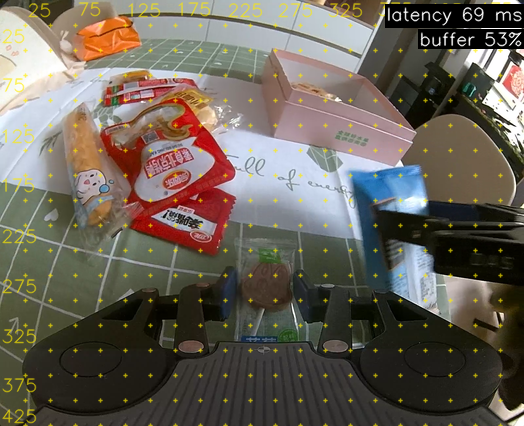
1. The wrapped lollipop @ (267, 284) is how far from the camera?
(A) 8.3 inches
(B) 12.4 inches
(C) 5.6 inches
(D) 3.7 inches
C
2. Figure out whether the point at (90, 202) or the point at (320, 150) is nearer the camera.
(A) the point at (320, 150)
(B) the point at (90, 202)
B
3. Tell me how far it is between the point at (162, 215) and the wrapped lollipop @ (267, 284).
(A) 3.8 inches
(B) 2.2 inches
A
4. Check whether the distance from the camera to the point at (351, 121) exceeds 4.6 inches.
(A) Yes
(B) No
A
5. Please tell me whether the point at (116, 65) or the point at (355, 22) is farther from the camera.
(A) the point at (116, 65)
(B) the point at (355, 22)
B
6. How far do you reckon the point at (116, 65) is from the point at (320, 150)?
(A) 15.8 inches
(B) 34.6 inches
A
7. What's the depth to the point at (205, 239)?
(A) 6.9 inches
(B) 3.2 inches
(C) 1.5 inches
A
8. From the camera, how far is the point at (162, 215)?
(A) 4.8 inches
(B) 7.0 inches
B
